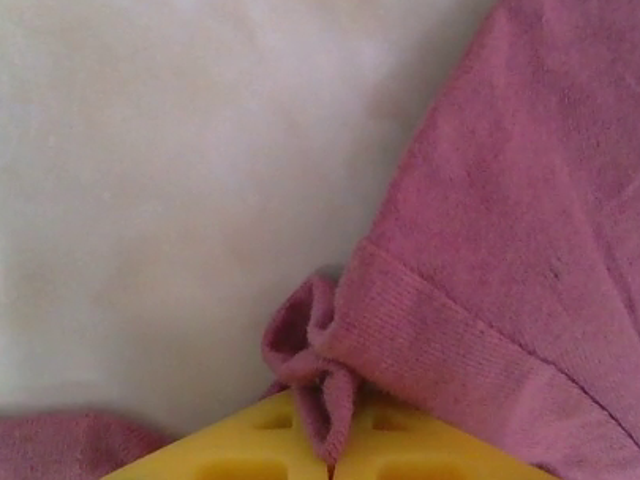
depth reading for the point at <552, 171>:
86 mm
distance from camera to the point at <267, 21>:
77 mm
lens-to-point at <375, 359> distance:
82 mm
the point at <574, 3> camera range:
80 mm
